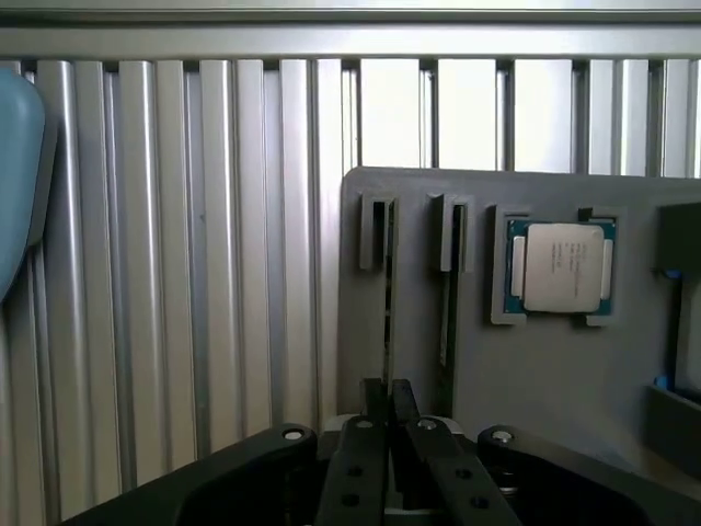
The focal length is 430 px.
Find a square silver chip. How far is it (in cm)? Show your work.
Position in the image: (563, 251)
Opposite edges: (561, 312), (566, 224)
Apparent size = √((566 - 561)² + (312 - 224)²) = 88 px
Real size ≈ 4.1 cm
Distance = focal length × real size / apparent size = 430 × 4.1 / 88 = 20.0 cm
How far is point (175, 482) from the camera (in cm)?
8.1
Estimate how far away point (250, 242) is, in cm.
22.0
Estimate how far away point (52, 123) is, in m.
0.194
